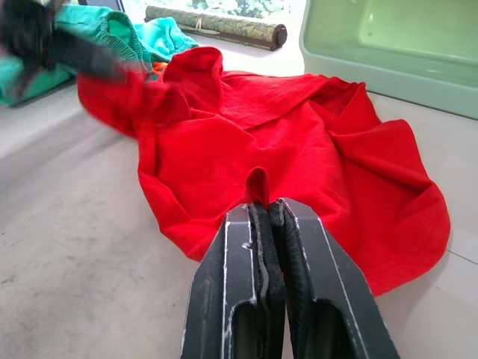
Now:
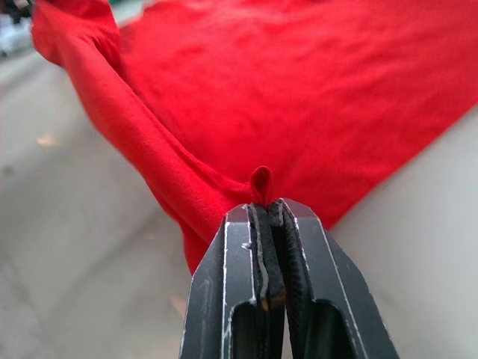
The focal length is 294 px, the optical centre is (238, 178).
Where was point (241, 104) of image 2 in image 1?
out of view
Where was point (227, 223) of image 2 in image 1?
on the gripper
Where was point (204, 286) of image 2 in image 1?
on the gripper
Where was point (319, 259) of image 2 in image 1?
on the gripper
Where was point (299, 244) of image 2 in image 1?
on the gripper
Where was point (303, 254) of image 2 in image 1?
on the gripper
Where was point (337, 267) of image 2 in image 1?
on the gripper
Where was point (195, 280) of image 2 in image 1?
on the gripper
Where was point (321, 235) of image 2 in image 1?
on the gripper
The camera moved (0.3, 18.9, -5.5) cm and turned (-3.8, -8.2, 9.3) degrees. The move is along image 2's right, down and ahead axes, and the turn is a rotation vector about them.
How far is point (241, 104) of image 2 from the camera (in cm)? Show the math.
Same point in image 1: out of view, so can't triangulate
Estimated depth ~ 18.9 cm
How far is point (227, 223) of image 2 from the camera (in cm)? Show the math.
Same point in image 1: it moves with the camera, so can't triangulate
Estimated depth ~ 7.5 cm
